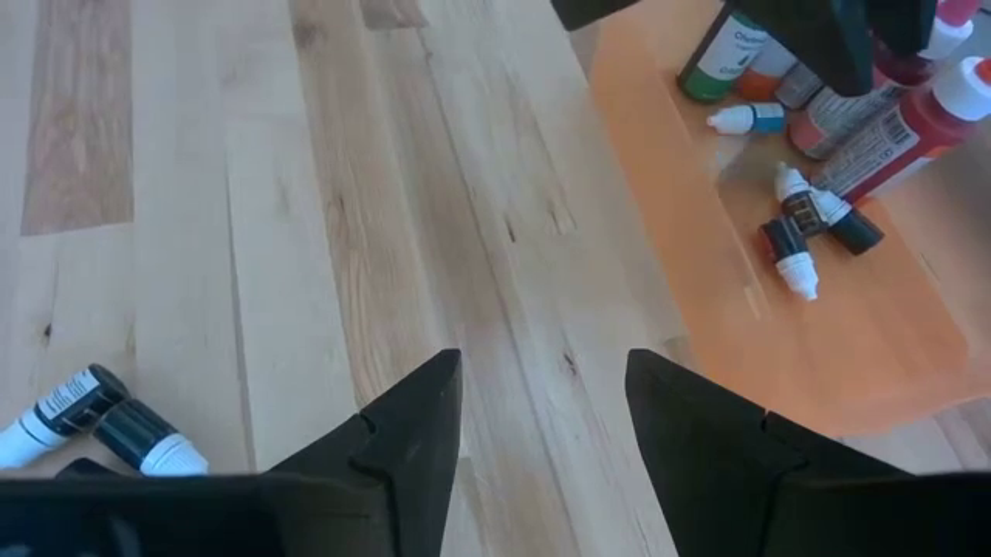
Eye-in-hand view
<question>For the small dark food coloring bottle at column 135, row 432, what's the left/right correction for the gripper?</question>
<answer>14.9 centimeters left</answer>
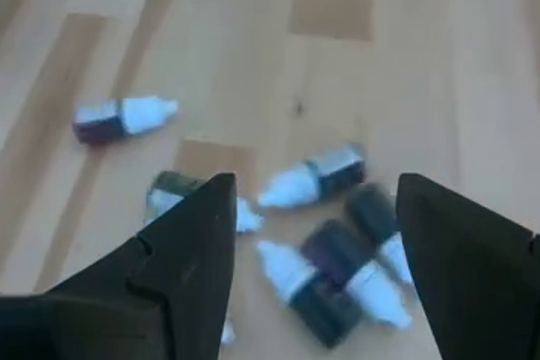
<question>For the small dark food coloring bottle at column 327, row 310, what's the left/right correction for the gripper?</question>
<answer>1.0 centimeters right</answer>
